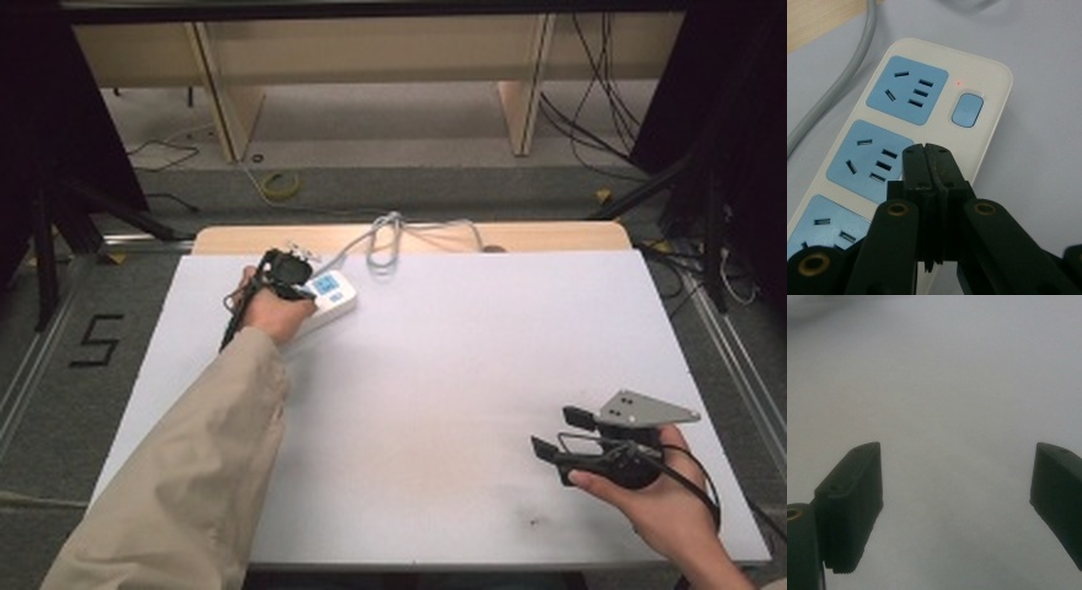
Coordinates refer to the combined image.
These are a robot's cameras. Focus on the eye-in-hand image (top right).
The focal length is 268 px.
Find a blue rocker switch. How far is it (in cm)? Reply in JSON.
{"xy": [965, 110], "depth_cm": 13.1}
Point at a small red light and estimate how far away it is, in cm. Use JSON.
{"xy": [959, 82], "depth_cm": 13.6}
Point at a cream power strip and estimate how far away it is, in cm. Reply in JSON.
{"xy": [993, 116], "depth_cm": 12.8}
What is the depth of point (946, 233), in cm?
7.8
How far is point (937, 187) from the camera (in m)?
0.079
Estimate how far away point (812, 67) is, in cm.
19.3
